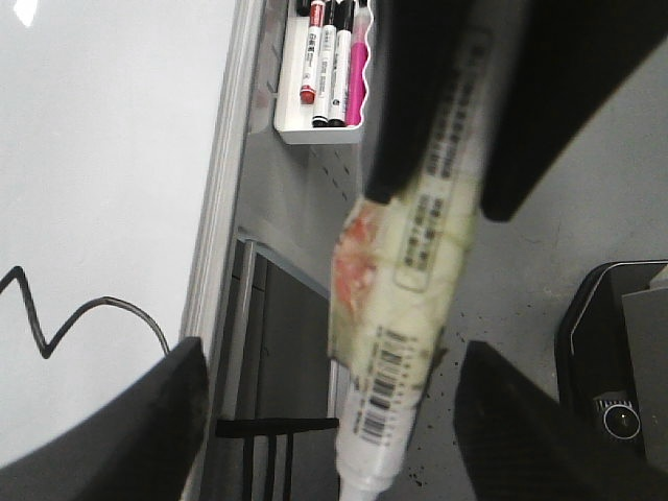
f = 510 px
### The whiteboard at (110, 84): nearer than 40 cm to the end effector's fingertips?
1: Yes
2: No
1

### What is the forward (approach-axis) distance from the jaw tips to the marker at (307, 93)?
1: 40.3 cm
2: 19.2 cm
1

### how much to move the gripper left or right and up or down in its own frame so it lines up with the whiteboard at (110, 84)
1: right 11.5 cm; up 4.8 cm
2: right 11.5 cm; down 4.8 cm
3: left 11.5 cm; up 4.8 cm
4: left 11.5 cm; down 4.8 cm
3

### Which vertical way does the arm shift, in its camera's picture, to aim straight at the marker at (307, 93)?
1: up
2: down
1

